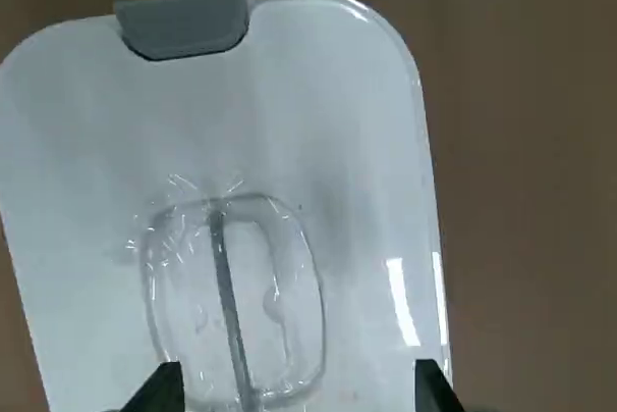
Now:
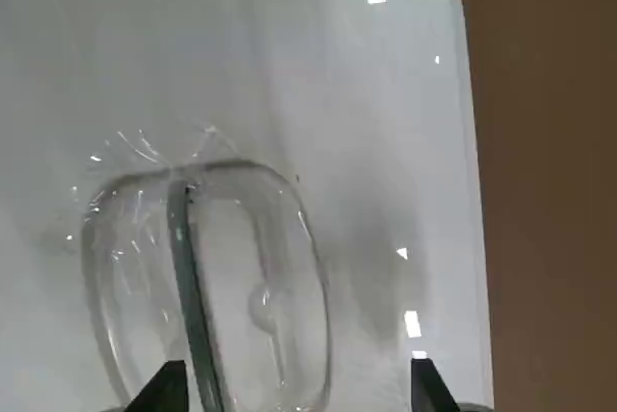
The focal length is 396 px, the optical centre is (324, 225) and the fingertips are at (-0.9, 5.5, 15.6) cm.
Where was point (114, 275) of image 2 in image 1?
[162, 277]
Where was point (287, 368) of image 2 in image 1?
[292, 351]
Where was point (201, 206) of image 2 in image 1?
[228, 227]
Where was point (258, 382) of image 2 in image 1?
[269, 360]
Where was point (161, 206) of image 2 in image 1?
[200, 227]
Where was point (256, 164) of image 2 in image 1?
[268, 197]
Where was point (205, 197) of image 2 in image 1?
[231, 220]
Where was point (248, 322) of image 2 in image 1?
[263, 314]
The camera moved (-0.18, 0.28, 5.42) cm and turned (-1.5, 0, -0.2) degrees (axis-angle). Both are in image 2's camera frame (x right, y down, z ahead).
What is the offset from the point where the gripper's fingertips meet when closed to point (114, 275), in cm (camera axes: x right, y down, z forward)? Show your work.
Match in image 1: (162, 277)
Lens distortion: small
Corrected for the turn = (162, 277) rotated by (1.5, 0, 0.2) degrees = (162, 266)
Parallax in x = 162 − 114 = 48 px
Pixels from centre = 162 − 324 = -162 px
Depth = (focal length × move right − pixels from centre × move ahead) / parallax = (396 × (-0.18) − (-162) × 5.42) / 48 = (-71.28 − (-878.04)) / 48 = 806.76 / 48 = 16.8 cm
Right of the camera = (x − centre x) × depth / focal length = (114 − 324) × 16.8 / 396 = -8.9 cm
Down from the camera = (y − centre y) × depth / focal length = (275 − 225) × 16.8 / 396 = 2.1 cm
Offset = (right, down, depth) − fingertips = (-8.9, 2.1, 16.8) − (-0.9, 5.5, 15.6) = (-8.0, -3.4, 1.2) cm
Between the fingers? no
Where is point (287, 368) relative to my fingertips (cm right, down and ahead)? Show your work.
Match in image 1: (292, 351)
Lens distortion: small
Corrected for the turn = (292, 351) rotated by (1.5, 0, 0.2) degrees = (292, 340)
Parallax in y = 340 − 368 = -28 px
Pixels from centre = 340 − 225 = 115 px
Depth = (focal length × move down − pixels from centre × move ahead) / parallax = (396 × 0.28 − 115 × 5.42) / (-28) = (110.88 − 623.3) / (-28) = -512.42 / (-28) = 18.3 cm
Right of the camera = (x − centre x) × depth / focal length = (287 − 324) × 18.3 / 396 = -1.7 cm
Down from the camera = (y − centre y) × depth / focal length = (368 − 225) × 18.3 / 396 = 6.6 cm
Offset = (right, down, depth) − fingertips = (-1.7, 6.6, 18.3) − (-0.9, 5.5, 15.6) = (-0.8, 1.1, 2.7) cm
Between the fingers? no
